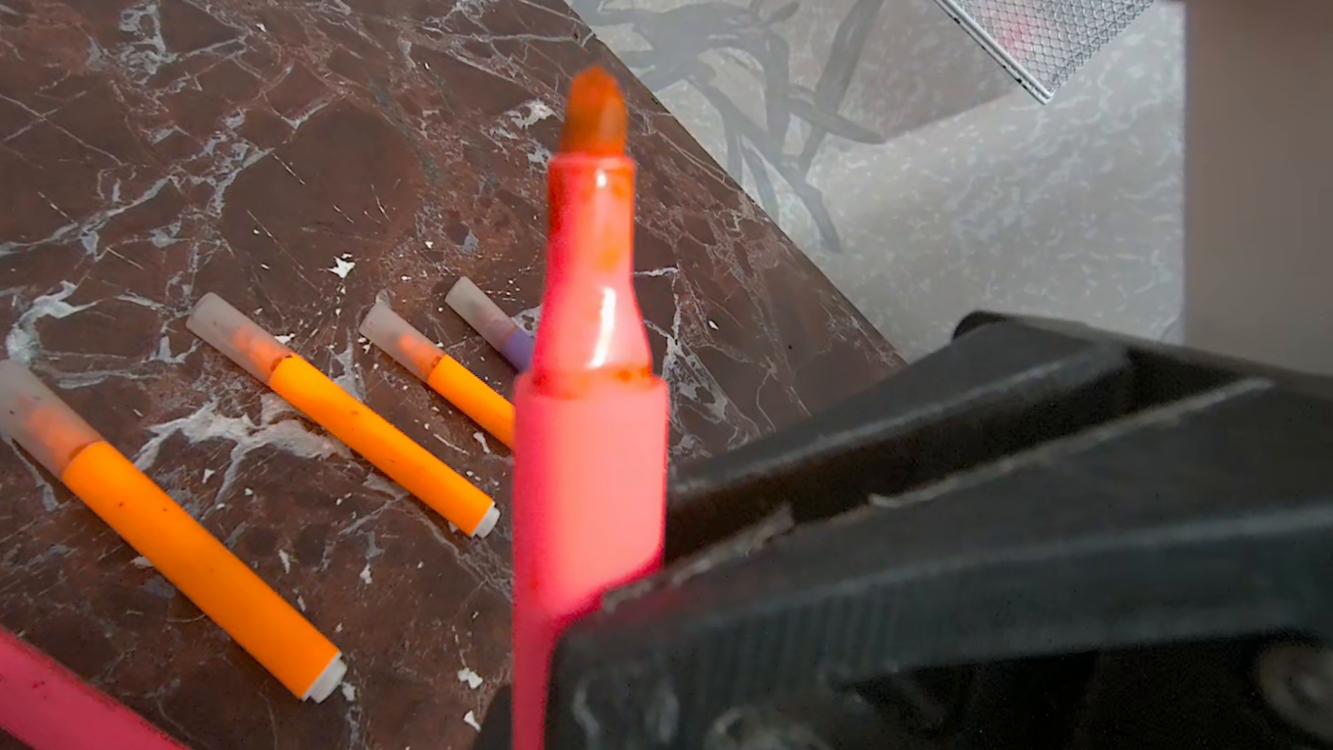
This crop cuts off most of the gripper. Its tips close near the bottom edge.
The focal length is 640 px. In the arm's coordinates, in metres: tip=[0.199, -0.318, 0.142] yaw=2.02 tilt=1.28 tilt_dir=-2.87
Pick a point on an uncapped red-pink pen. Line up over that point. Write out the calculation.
Uncapped red-pink pen: pixel (589, 482)
Where the gripper would land: (579, 728)
Error right in the image ≈ -0.026 m
Error up in the image ≈ 0.005 m
Image right, in the arm's axes = (cos(yaw), sin(yaw)) = (cos(2.02), sin(2.02)) = (-0.434, 0.901)
Image up, in the arm's axes = (-sin(yaw), cos(yaw)) = (-0.901, -0.434)
Move = error right × image right + error up × image up = -0.026 × (-0.434, 0.901) + 0.005 × (-0.901, -0.434) = (0.007, -0.026) m
Target = tip + move = (0.199, -0.318) + (0.007, -0.026) = (0.206, -0.344) m
Length of the move = √(0.007² + (-0.026)²) = 0.027 m
Lined up to begin with (within 0.02 m)? 0.027 ≥ 0.02, so no
